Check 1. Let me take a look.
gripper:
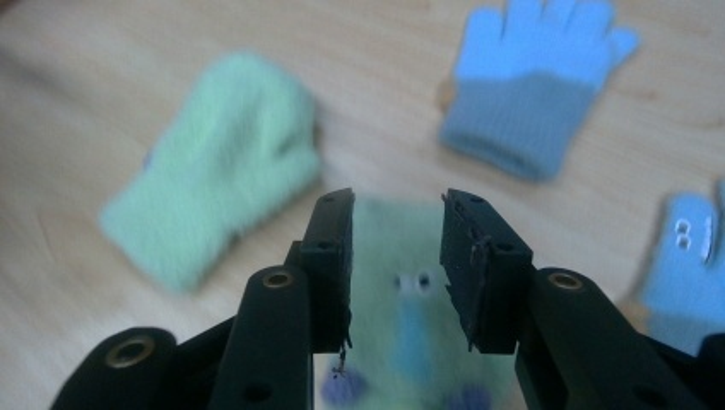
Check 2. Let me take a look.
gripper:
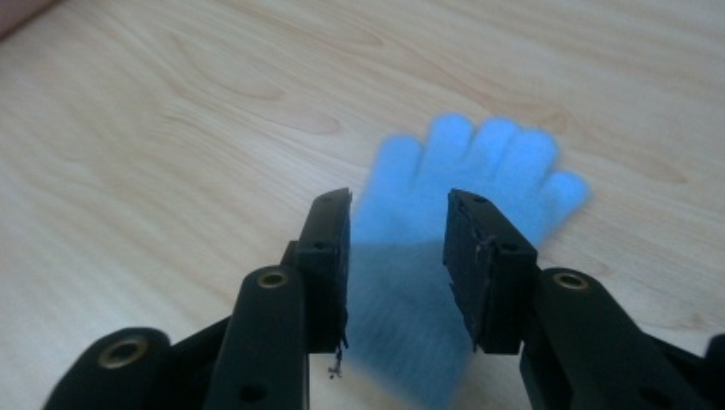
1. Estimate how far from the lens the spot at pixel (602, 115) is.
~7.1 inches
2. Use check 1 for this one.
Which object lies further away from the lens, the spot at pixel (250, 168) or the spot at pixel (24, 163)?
The spot at pixel (24, 163)
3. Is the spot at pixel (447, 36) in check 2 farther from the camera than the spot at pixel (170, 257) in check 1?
Yep
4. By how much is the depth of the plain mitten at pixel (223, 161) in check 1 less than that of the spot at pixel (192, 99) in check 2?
1.5 inches
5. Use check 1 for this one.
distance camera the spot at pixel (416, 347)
~5.6 inches
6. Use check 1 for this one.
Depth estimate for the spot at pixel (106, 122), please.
~8.1 inches
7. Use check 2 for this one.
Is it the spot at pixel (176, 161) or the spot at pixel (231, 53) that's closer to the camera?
The spot at pixel (176, 161)
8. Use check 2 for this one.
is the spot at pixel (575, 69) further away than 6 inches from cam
Yep
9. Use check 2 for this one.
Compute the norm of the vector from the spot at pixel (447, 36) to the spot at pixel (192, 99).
~6.0 inches
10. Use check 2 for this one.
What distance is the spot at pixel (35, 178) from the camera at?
~7.7 inches
